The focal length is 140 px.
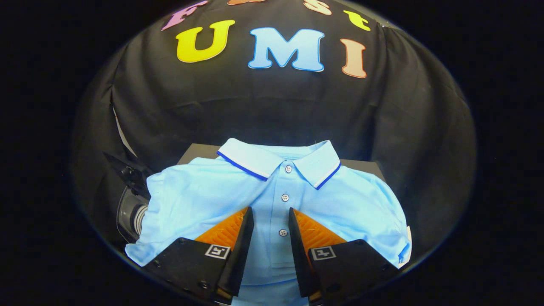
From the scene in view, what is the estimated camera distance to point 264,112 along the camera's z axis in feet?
2.236

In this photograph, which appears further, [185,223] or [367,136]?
[367,136]

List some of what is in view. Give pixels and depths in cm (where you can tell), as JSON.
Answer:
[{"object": "black bracket", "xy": [128, 172]}, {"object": "light blue polo shirt", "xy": [340, 199], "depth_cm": 16.1}]

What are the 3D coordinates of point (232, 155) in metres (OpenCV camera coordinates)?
(-0.065, -0.005, 0.203)

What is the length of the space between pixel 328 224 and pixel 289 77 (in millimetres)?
675

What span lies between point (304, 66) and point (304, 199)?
0.664 metres

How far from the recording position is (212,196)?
0.157 m

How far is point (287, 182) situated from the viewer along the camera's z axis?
182mm

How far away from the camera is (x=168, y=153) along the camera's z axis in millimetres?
714

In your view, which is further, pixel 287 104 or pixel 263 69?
pixel 287 104

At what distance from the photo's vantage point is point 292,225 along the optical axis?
0.377 feet

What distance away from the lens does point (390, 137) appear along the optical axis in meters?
0.557

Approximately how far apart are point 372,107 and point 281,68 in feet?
1.779

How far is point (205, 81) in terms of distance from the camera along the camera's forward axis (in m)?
0.539

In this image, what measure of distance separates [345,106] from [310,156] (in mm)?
618

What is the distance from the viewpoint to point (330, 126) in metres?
0.713

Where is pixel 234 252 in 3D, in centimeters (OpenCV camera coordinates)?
(-2.6, 6.9, 6.7)

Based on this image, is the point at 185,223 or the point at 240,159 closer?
the point at 185,223
